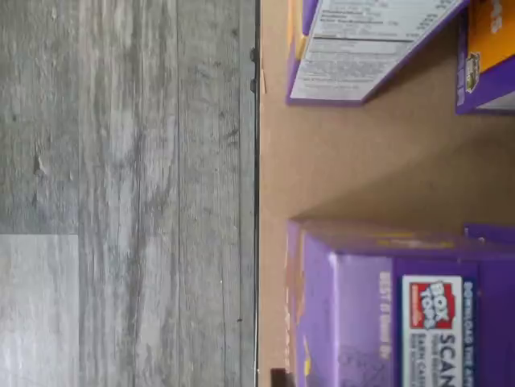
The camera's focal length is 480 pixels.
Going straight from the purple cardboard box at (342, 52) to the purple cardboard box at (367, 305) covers 118 millimetres.
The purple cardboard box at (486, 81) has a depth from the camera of 262 millimetres.
